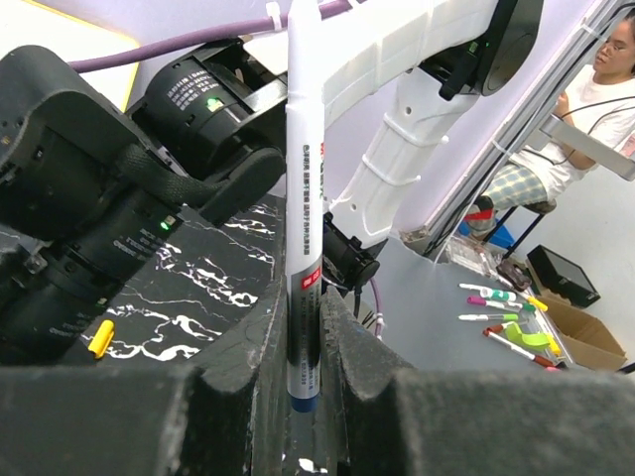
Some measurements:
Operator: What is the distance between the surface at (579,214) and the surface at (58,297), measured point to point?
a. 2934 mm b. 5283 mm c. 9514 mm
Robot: a. 2934 mm
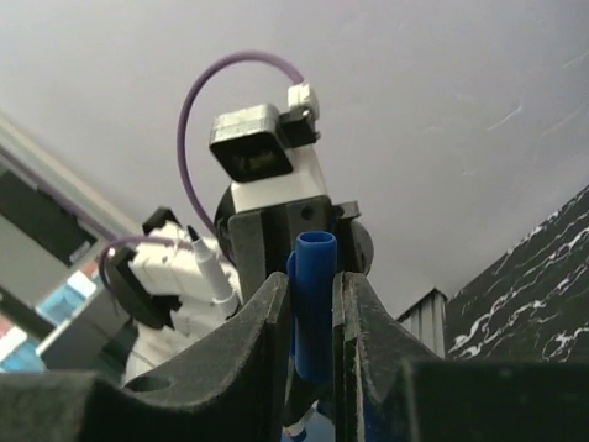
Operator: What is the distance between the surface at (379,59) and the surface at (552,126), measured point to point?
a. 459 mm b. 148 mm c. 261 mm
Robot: c. 261 mm
